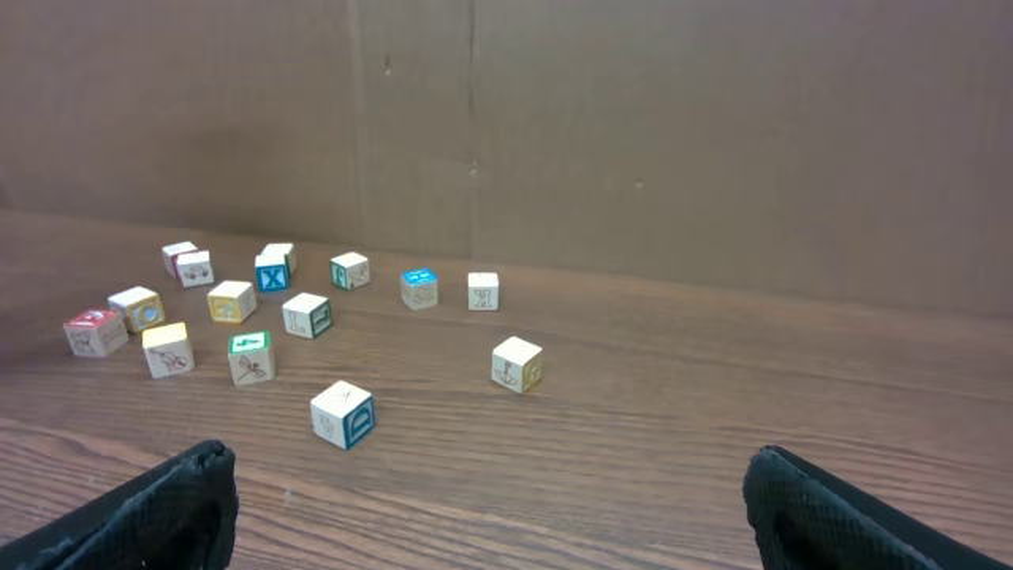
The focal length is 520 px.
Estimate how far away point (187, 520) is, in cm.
8.1
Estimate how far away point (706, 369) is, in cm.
44.7
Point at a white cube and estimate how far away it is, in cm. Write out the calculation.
Pixel: (515, 355)
Endpoints: (493, 354), (540, 374)
Apparent size = sqrt((540 - 493)^2 + (374 - 354)^2) = 51 px
Actual size: about 4.1 cm
Distance = focal length * actual size / apparent size = 520 * 4.1 / 51 = 41.8 cm
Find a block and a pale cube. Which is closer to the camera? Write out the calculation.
Block: at (342, 410), depth: about 34.1 cm
Pale cube: at (250, 353), depth: about 40.1 cm
Compare the depths: 34.1 < 40.1
Closer to the camera: block
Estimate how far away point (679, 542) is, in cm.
29.0
